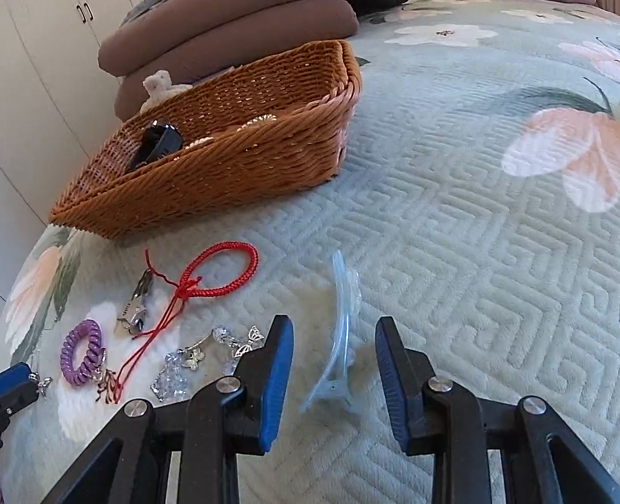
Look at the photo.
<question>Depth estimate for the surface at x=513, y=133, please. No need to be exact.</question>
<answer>0.19 metres</answer>
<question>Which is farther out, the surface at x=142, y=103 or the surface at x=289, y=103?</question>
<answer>the surface at x=142, y=103</answer>
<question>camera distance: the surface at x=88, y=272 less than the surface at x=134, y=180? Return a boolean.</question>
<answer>false</answer>
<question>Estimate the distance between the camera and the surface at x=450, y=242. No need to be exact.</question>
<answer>0.15 metres</answer>
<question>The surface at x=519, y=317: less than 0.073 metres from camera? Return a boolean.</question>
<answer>false</answer>
